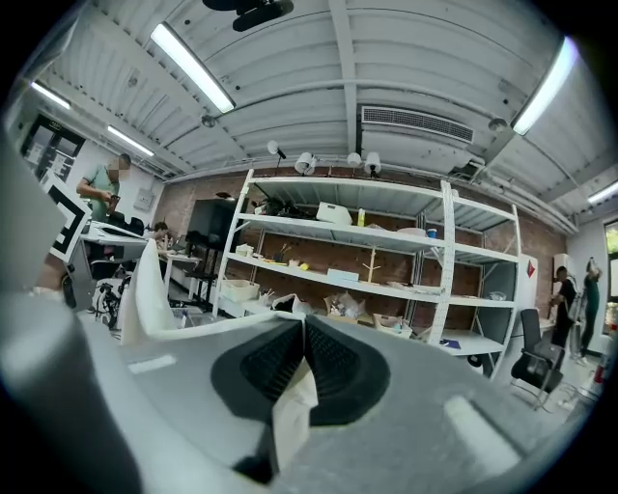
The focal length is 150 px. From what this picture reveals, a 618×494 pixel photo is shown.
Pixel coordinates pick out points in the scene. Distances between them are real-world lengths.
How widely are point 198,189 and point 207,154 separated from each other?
781 millimetres

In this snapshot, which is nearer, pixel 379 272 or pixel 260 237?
pixel 379 272

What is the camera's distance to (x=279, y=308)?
1239mm

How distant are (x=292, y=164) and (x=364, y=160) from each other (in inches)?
42.22

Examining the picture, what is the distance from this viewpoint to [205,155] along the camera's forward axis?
249.6 cm

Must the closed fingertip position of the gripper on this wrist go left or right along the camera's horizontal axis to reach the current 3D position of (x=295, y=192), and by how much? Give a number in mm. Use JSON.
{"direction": "left", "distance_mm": 104}

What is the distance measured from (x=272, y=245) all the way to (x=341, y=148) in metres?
1.762

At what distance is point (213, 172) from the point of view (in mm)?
2536

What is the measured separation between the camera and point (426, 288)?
88.3cm

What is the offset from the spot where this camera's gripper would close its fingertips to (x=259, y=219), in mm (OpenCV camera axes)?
(-433, -288, 1227)

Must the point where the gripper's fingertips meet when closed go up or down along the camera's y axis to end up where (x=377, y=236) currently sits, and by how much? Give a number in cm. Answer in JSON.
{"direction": "up", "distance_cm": 11.0}

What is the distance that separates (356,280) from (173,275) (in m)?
3.451

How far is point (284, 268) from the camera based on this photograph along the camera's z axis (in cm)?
116.3

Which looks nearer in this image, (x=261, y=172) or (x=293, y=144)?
(x=293, y=144)

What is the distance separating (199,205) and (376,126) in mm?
2595

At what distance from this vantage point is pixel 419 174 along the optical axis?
1474 millimetres

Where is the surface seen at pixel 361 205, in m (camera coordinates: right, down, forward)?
(0.640, -0.439, 1.578)

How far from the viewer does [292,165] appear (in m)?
2.109

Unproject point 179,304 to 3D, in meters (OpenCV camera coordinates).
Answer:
(-1.737, 0.828, 1.542)

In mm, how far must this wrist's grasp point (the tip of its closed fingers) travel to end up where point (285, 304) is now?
1276

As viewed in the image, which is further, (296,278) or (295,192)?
(296,278)

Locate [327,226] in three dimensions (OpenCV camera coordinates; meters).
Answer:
(0.174, -0.142, 1.132)

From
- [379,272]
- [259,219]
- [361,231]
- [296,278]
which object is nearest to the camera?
[361,231]

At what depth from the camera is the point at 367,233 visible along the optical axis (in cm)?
104.2

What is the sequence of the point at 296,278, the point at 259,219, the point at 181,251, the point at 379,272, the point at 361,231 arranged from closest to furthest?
the point at 361,231, the point at 259,219, the point at 379,272, the point at 296,278, the point at 181,251

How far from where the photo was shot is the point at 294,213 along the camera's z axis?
120.4 centimetres

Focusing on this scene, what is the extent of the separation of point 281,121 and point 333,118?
27.62 inches
